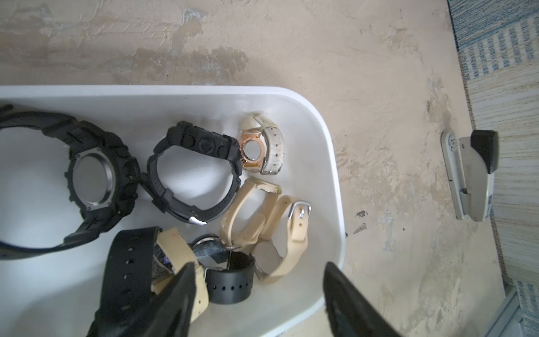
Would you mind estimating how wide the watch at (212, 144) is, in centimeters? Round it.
7 centimeters

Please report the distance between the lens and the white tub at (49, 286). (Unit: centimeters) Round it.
13 centimeters

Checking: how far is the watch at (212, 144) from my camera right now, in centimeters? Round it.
13 centimeters

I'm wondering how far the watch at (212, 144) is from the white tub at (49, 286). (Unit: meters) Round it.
0.15 meters

